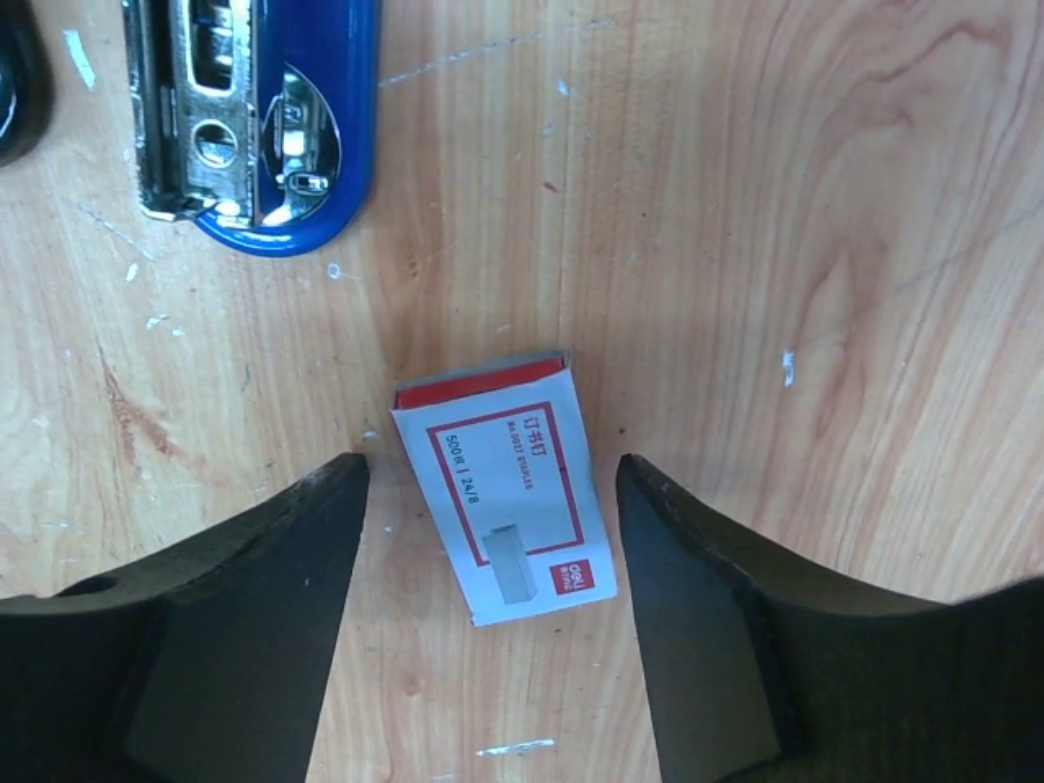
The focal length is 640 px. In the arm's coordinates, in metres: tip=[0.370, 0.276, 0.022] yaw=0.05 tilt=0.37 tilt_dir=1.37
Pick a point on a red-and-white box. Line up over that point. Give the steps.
Red-and-white box: pixel (506, 496)
Spot straight below the gripper: (489, 470)
Gap right in the image ≈ 0.004 m
Gap up in the image ≈ -0.004 m
Image right, in the arm's axes = (cos(yaw), sin(yaw)) = (cos(0.05), sin(0.05)) = (0.999, 0.050)
Image up, in the arm's axes = (-sin(yaw), cos(yaw)) = (-0.050, 0.999)
Move = gap right × image right + gap up × image up = 0.004 × (0.999, 0.050) + (-0.004) × (-0.050, 0.999) = (0.004, -0.004) m
Target = tip + move = (0.370, 0.276) + (0.004, -0.004) = (0.374, 0.272) m
Distance to move = √(0.004² + (-0.004)²) = 0.006 m
Already lined up (within 0.02 m)? 0.006 < 0.02, so yes
